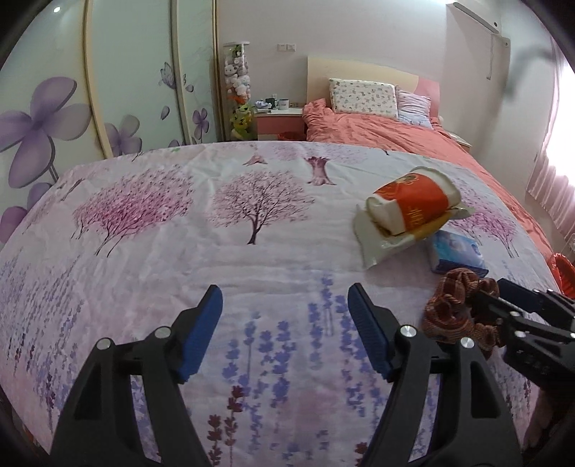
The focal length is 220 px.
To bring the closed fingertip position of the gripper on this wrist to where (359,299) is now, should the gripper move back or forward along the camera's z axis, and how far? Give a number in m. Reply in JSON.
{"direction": "back", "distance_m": 0.031}

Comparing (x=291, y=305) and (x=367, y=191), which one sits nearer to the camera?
(x=291, y=305)

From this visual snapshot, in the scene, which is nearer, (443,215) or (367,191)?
(443,215)

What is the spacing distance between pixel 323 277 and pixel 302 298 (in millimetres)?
28

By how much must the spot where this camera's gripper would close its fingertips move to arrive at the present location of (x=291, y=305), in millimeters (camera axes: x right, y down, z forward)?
(4, 19, 32)

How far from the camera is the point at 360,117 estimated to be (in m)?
1.602

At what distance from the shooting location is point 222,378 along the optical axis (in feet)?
0.389

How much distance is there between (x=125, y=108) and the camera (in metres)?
0.697

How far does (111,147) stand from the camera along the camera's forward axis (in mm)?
669

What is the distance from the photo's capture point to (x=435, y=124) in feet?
5.676

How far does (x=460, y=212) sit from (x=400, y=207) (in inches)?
2.87

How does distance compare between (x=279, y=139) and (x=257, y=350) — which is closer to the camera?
(x=257, y=350)

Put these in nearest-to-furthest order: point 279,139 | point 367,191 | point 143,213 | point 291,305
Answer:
point 291,305 < point 143,213 < point 367,191 < point 279,139

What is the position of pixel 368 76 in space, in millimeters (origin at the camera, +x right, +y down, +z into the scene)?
(792, -1528, 1615)

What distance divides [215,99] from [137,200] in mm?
2039

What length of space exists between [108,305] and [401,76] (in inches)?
100.79

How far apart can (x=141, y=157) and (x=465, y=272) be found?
0.576 m

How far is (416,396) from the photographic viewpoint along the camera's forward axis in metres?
0.042

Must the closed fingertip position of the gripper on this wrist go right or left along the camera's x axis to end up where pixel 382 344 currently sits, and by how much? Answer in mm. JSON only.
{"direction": "right", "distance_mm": 37}

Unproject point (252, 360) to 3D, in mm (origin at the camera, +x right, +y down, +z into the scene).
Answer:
(-23, 84, 130)

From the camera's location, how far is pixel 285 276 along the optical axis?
0.182m

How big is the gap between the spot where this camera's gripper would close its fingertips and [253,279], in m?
0.055

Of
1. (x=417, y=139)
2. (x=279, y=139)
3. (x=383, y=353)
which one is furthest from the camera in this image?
(x=279, y=139)

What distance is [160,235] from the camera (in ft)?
0.703

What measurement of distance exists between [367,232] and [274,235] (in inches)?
3.65

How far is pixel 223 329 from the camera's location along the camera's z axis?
5.73 inches

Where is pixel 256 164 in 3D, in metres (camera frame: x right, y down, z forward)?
(-0.047, -0.110, 0.333)
